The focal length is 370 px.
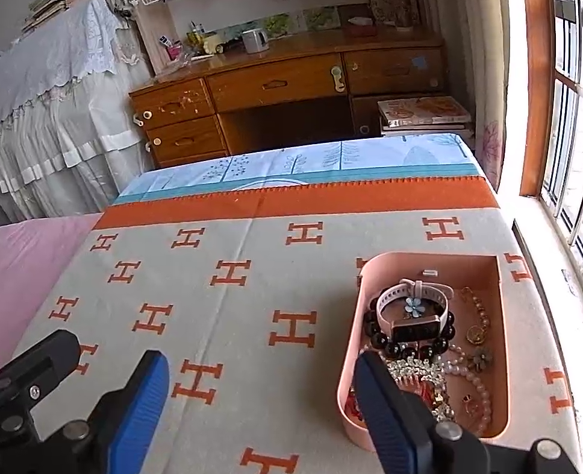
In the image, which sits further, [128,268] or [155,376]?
[128,268]

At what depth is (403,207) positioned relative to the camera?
47.1cm

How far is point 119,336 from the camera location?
39.4 cm

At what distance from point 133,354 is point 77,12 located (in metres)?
1.598

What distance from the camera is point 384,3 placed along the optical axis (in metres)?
1.271

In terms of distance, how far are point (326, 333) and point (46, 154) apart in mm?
1652

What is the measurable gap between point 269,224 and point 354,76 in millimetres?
856

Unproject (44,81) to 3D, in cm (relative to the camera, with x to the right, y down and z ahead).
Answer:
(-112.0, -75.0, 131.3)

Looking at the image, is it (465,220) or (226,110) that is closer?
(465,220)

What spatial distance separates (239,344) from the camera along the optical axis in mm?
354

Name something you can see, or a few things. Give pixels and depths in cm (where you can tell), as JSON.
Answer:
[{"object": "pink-strapped watch", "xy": [417, 328], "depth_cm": 29.1}, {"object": "pearl string", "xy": [471, 376]}, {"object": "orange-and-grey H-pattern blanket", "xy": [236, 328], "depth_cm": 37.2}, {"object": "pink oblong tray", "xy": [432, 260], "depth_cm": 33.2}, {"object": "black bead bracelet", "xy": [380, 338]}]

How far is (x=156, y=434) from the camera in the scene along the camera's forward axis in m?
0.286

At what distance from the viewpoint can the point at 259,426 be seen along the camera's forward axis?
28.1 cm

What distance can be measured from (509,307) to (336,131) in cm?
122.3

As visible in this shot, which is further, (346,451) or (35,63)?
(35,63)

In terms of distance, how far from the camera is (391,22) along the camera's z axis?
4.157 ft

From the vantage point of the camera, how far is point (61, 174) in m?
1.470

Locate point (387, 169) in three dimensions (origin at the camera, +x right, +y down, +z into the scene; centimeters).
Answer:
(15.0, -10.5, 55.4)
